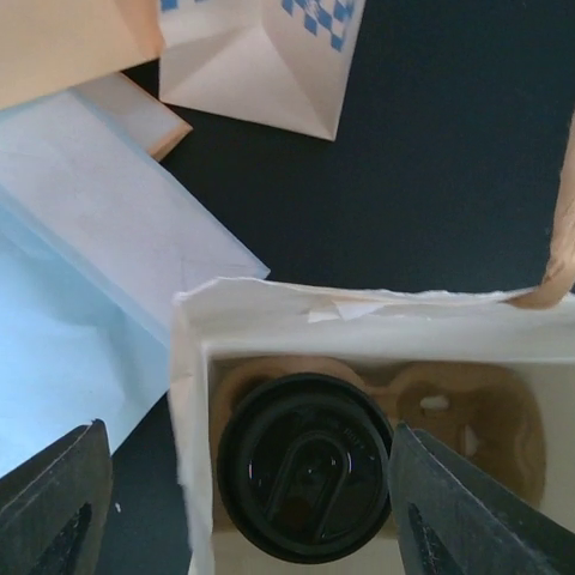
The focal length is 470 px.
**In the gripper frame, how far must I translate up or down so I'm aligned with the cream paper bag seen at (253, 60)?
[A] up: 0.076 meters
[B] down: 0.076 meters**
A

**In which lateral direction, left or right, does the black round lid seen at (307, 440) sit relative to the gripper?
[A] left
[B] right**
B

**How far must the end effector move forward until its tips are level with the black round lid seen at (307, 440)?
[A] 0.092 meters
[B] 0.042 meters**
A

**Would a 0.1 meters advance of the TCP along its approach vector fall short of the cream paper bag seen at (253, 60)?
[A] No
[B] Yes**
B

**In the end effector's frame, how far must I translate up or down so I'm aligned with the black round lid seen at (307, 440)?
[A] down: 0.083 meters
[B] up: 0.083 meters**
A

